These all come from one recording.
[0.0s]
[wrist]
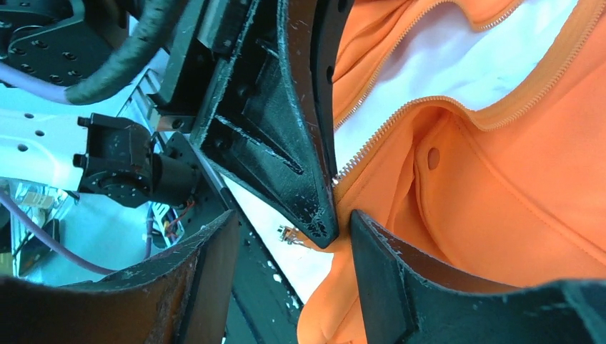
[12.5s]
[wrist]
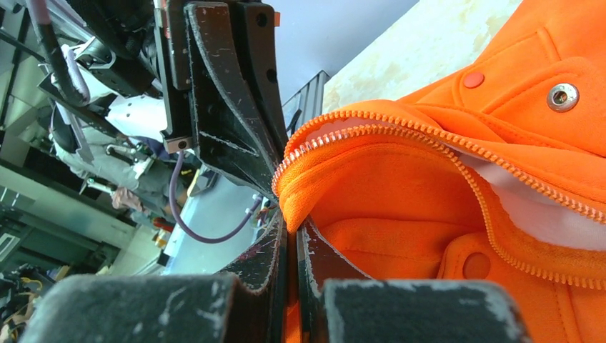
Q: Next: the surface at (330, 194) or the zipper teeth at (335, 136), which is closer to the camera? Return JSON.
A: {"result": "zipper teeth at (335, 136)"}
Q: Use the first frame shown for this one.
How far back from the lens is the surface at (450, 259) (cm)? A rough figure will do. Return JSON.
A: {"result_cm": 23}
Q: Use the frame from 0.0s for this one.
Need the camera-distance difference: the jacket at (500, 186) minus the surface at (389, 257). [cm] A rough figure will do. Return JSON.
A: {"result_cm": 14}
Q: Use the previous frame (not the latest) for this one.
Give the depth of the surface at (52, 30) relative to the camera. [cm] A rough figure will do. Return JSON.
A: {"result_cm": 16}
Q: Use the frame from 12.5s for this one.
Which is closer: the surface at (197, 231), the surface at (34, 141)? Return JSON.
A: {"result": "surface at (197, 231)"}
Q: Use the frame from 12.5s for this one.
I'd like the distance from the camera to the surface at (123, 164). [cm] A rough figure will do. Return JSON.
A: {"result_cm": 274}
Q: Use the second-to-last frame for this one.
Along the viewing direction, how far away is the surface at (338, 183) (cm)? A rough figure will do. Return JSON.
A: {"result_cm": 14}
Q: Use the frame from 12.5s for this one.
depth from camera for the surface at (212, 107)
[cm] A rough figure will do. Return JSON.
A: {"result_cm": 20}
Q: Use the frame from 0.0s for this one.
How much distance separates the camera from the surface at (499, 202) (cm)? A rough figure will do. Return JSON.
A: {"result_cm": 23}
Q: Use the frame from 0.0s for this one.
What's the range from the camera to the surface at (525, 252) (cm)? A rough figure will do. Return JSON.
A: {"result_cm": 21}
